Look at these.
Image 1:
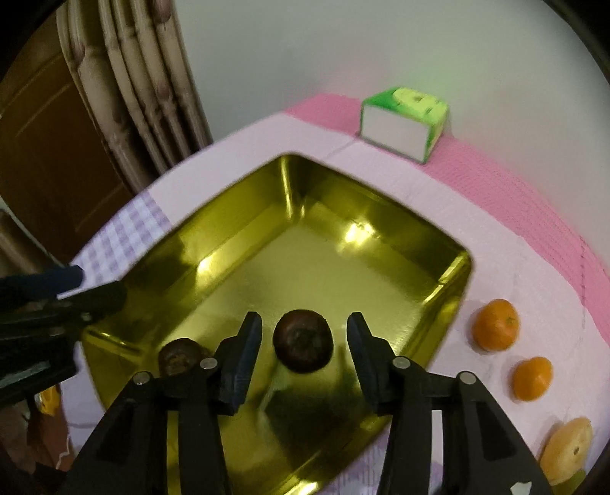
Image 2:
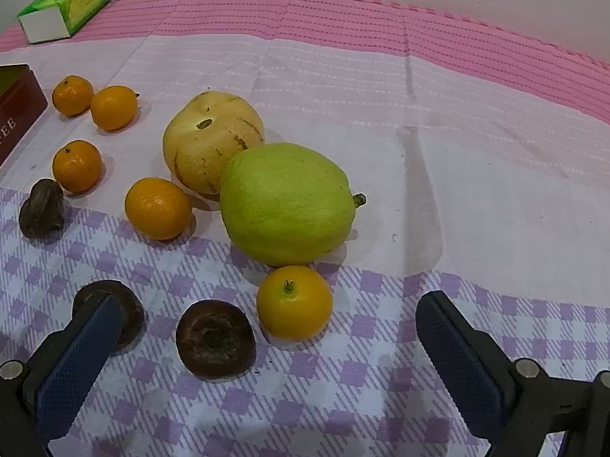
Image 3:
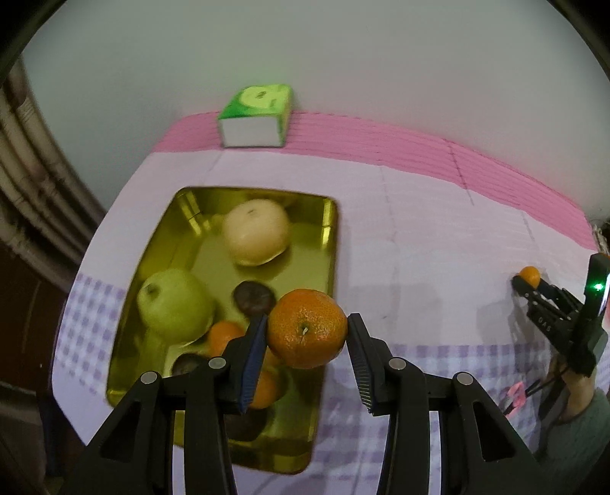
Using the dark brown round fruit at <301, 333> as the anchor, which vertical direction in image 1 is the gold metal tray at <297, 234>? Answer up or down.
up
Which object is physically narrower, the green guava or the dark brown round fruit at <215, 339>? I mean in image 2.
dark brown round fruit
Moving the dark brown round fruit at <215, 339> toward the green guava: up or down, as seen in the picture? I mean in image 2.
up
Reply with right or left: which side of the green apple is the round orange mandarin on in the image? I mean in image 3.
right
